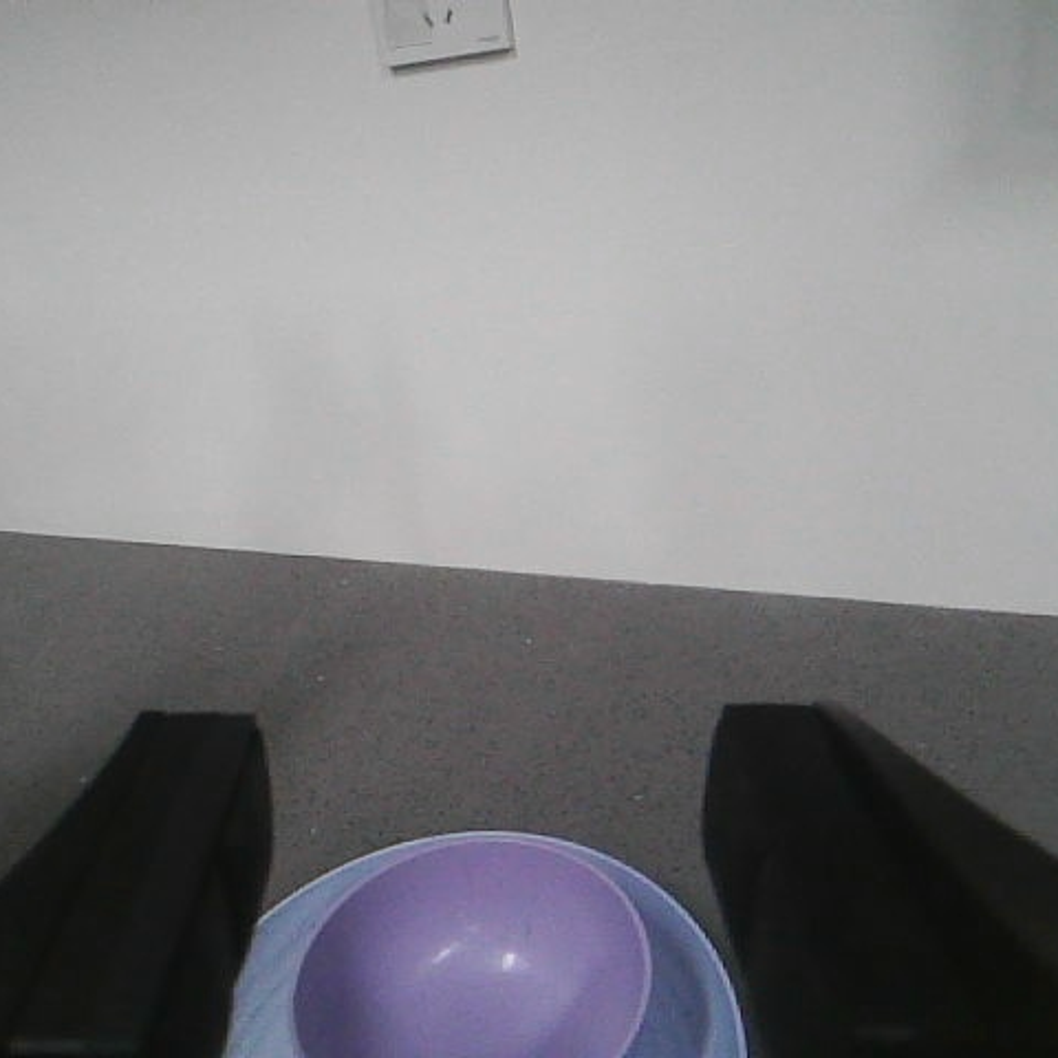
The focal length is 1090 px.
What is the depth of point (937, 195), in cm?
58.8
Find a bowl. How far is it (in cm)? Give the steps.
Position in the image: (488, 946)
Opposite edges: (309, 946), (649, 946)
Size in pixels = 649 - 309 = 340 px
True size ≈ 13.3 cm
Distance = focal length · true size / size in pixels = 1090 · 13.3 / 340 = 42.6 cm
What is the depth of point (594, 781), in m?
0.592
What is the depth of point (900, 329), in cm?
62.5
